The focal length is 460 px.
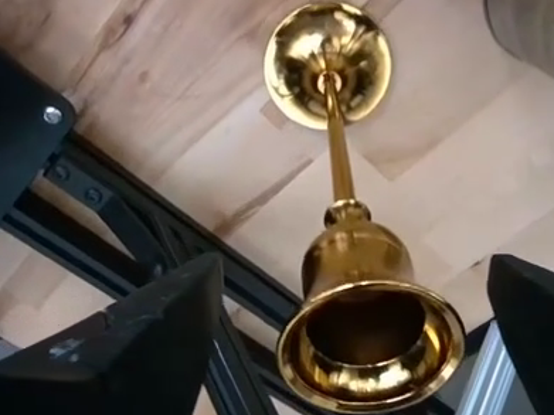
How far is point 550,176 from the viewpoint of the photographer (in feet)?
0.884

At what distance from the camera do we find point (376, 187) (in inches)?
11.00

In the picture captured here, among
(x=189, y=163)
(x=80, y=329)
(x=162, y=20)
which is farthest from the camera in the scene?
(x=189, y=163)

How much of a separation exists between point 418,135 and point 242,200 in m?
0.113

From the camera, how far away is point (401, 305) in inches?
3.48

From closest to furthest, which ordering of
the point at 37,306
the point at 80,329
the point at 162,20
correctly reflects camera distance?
1. the point at 80,329
2. the point at 162,20
3. the point at 37,306

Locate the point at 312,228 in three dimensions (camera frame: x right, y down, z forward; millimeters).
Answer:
(23, 14, 297)

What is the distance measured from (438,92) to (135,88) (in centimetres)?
16.6

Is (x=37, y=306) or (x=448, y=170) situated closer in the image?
(x=448, y=170)

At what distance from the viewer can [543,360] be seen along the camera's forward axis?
8.0 cm

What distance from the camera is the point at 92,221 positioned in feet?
0.966

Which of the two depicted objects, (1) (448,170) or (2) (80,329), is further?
(1) (448,170)

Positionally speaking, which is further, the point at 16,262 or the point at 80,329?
the point at 16,262

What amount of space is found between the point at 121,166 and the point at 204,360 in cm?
20.4

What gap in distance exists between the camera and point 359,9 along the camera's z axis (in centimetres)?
22.6

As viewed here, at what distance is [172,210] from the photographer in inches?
11.29

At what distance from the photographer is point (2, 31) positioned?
0.242 m

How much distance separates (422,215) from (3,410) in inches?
10.71

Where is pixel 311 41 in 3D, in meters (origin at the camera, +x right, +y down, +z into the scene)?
(0.017, -0.084, 0.230)

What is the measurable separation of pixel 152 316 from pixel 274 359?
11.24 inches

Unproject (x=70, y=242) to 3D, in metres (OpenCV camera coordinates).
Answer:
(-0.123, 0.021, 0.285)

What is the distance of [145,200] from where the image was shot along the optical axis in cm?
27.4

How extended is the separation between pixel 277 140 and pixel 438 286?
157 millimetres
